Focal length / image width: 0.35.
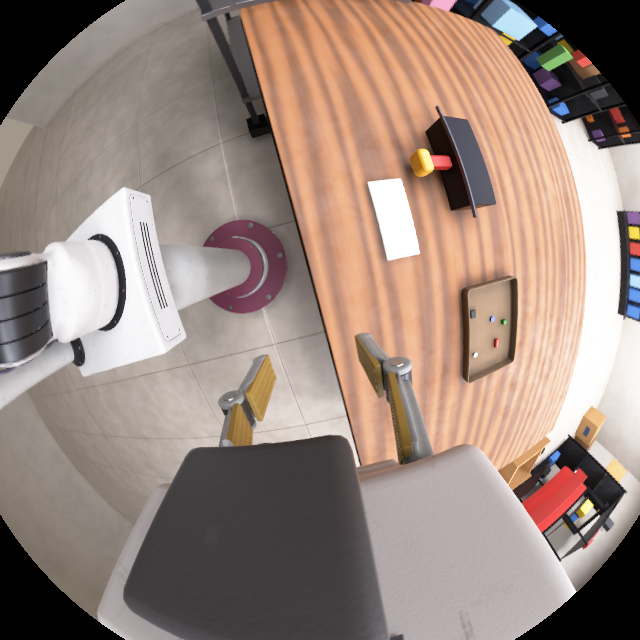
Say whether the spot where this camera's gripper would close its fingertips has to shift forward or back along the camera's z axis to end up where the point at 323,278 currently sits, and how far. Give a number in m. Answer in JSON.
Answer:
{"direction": "forward", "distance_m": 0.175}

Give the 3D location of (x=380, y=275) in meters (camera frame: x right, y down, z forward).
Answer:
(0.096, -0.071, 0.346)

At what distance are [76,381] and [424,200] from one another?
9.680 feet

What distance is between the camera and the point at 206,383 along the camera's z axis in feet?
4.180

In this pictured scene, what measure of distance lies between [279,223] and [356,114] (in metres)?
0.838

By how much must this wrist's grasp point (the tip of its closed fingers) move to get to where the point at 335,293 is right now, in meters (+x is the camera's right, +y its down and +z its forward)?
(0.029, -0.077, 0.182)

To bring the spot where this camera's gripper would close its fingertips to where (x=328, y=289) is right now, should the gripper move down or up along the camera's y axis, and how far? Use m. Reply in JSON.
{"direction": "up", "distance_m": 0.083}

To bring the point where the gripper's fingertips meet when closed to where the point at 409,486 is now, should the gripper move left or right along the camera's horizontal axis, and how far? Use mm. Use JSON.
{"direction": "right", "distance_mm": 23}

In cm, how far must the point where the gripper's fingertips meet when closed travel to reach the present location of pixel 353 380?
24.5

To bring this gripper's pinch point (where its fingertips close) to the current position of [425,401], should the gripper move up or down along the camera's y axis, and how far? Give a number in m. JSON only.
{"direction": "down", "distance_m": 0.135}

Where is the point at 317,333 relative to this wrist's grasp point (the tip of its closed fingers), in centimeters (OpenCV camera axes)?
(-0.9, 3.7, 104.2)

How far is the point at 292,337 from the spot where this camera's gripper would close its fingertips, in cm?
105.4

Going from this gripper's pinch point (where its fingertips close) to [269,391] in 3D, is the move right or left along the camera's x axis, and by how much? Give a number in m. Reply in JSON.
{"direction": "left", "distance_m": 0.034}

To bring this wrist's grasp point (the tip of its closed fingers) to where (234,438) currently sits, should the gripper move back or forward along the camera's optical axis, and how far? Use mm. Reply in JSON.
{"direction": "back", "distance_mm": 79}

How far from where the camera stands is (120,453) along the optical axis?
1.520 metres

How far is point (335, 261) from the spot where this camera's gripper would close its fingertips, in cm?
21.2

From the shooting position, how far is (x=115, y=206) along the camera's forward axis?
0.705ft

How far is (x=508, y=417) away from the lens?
46.3 centimetres

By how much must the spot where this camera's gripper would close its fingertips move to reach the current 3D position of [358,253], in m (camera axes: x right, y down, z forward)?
(0.064, -0.139, 0.167)

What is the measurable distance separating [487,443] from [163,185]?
1911 mm
